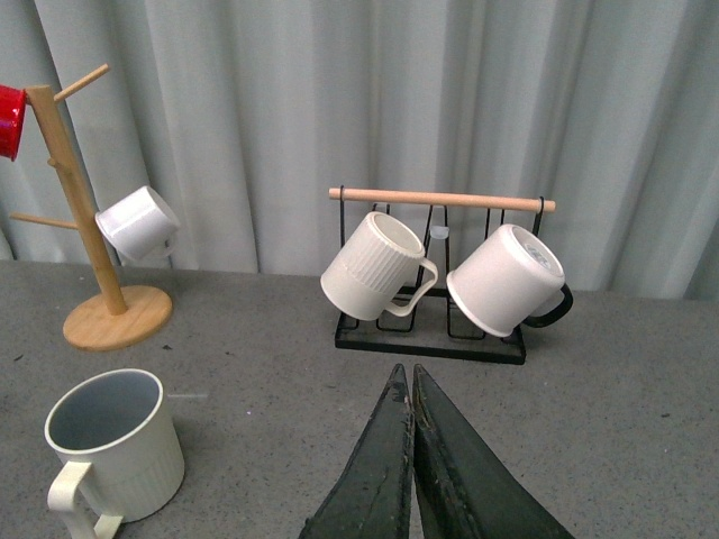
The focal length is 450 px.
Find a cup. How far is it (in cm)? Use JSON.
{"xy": [508, 280], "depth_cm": 43.7}
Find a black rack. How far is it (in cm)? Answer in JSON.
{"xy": [438, 330], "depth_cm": 57.0}
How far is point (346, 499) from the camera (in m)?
0.062
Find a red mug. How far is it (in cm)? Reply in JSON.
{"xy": [14, 100], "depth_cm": 42.2}
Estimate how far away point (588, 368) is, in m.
0.514
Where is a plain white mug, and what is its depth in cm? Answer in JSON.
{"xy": [380, 257], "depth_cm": 45.5}
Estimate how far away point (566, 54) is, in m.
0.526
